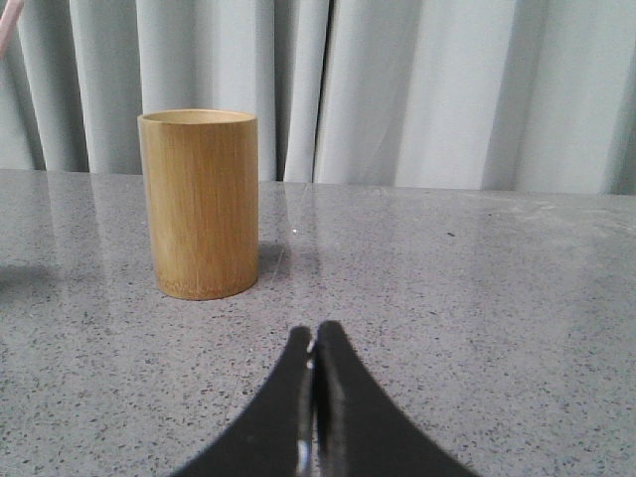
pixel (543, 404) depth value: 10.3 in
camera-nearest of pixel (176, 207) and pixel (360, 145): pixel (176, 207)
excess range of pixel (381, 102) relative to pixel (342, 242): 8.0 in
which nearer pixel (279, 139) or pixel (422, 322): pixel (422, 322)
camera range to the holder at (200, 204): 13.1 in
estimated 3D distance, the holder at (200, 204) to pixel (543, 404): 9.4 in
